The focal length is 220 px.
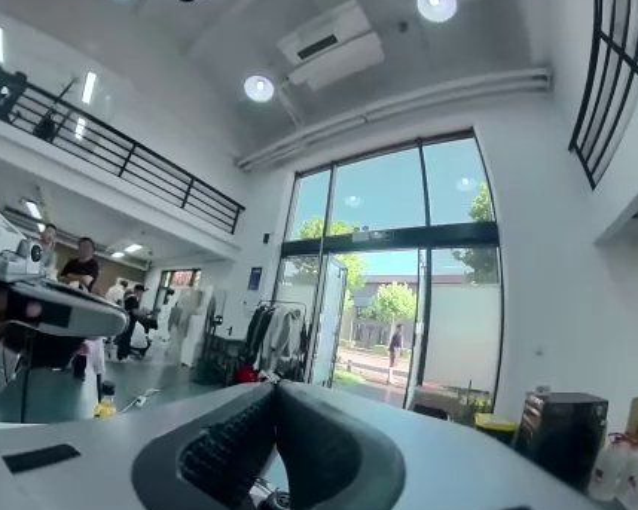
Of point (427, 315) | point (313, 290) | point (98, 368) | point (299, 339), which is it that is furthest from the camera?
point (313, 290)

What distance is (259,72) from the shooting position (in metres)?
4.510

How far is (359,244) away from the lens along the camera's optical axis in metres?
4.224

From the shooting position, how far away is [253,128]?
6.102 m

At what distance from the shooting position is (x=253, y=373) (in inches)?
147.77

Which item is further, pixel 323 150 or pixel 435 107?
pixel 323 150

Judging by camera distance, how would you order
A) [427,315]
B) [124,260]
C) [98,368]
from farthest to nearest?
[124,260], [427,315], [98,368]

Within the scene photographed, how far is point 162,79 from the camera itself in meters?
3.846

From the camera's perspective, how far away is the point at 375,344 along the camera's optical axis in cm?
373.6

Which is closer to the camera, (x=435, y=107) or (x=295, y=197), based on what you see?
(x=435, y=107)

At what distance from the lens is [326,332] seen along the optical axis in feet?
13.903

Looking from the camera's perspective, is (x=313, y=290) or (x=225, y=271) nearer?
(x=313, y=290)

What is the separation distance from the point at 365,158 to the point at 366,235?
2.026m

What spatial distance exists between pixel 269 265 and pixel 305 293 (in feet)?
3.377

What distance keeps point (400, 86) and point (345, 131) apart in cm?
151.6

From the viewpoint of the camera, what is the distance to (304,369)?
3.675 m

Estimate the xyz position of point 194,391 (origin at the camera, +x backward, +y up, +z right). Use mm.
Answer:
(-2841, -2190, -1922)

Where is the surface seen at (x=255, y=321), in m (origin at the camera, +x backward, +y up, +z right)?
(-3.953, -1.252, -1.170)

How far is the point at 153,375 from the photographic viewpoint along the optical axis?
9.713ft

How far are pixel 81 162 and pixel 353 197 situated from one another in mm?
5264

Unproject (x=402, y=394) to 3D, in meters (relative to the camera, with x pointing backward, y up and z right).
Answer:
(-3.171, -2.154, 1.388)

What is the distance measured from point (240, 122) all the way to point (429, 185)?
5211 mm

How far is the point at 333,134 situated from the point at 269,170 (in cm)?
207.8
